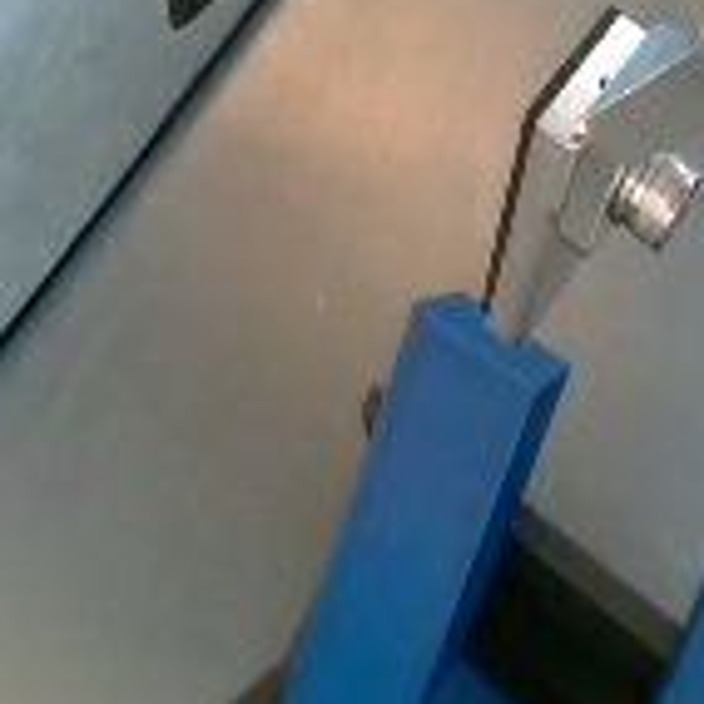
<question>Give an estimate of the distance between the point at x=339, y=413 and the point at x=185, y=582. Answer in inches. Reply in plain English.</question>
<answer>Going straight from the point at x=339, y=413 to the point at x=185, y=582 covers 2.6 inches.</answer>
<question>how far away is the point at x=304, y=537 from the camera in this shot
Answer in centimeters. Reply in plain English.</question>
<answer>Along the camera's viewing axis, the point at x=304, y=537 is 25.3 centimeters out.</answer>
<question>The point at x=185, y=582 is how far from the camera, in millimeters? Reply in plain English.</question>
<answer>The point at x=185, y=582 appears at a camera distance of 253 millimeters.</answer>
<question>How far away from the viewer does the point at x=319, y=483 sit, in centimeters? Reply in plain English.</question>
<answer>From the lens, the point at x=319, y=483 is about 25.9 centimeters away.</answer>
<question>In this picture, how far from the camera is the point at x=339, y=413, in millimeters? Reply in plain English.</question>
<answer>The point at x=339, y=413 sits 267 millimeters from the camera.</answer>
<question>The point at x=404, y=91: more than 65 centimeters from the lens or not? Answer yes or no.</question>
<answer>No.</answer>
